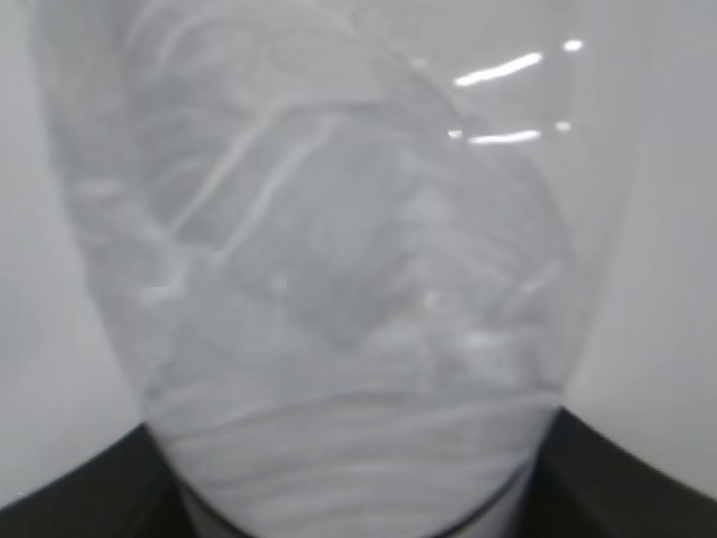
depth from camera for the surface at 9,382 approx. 26.0 cm
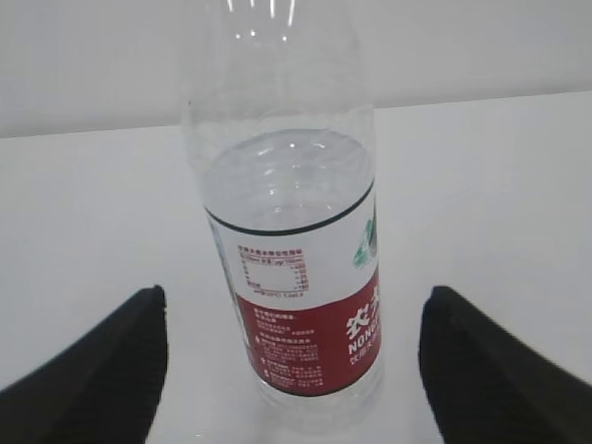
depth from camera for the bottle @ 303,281 approx. 16.9 cm
